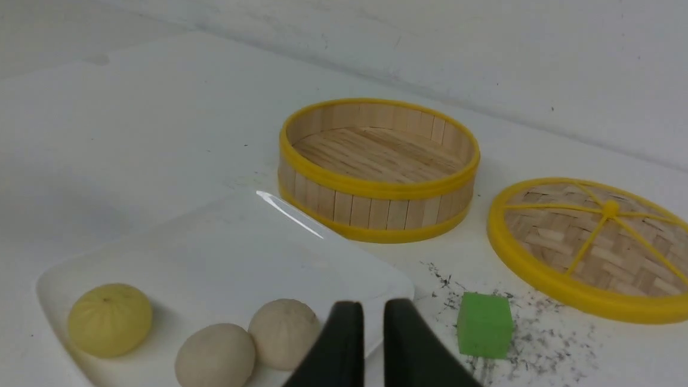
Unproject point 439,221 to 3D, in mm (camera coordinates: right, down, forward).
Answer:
(97, 28, 546)

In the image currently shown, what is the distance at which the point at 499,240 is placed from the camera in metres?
0.53

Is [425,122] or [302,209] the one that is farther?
[425,122]

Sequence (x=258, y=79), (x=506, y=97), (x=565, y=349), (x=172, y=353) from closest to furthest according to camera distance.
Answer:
(x=172, y=353), (x=565, y=349), (x=506, y=97), (x=258, y=79)

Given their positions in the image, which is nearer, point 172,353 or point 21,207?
point 172,353

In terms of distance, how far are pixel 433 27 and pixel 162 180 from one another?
18.74 inches

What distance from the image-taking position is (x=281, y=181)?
0.59 m

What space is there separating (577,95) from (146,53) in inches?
28.86

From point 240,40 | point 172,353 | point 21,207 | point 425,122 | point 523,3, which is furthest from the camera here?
point 240,40

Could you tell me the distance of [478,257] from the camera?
0.53 metres

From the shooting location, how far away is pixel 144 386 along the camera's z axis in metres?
0.37

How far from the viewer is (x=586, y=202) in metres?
0.56

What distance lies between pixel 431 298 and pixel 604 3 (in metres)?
0.47

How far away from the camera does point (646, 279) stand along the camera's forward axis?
0.47m

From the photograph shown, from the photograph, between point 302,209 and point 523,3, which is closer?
point 302,209

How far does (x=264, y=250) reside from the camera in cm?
50.9

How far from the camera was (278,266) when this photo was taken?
1.607 feet

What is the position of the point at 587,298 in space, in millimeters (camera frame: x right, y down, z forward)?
(208, 90, 462)

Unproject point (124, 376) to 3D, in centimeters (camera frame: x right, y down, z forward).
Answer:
(-15.3, 12.7, 37.9)

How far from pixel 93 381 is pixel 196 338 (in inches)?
3.13

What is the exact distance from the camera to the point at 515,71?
793mm

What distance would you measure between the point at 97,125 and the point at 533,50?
606 millimetres

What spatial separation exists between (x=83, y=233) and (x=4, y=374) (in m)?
0.17
